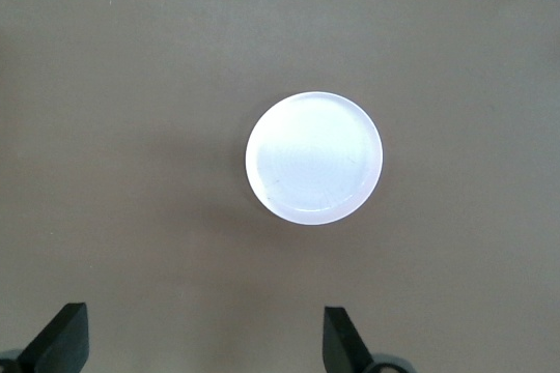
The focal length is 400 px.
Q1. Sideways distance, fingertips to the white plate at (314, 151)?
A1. 4.9in right, more or less.

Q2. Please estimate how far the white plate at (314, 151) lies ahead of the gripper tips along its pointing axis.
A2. 15.7in along the approach axis.

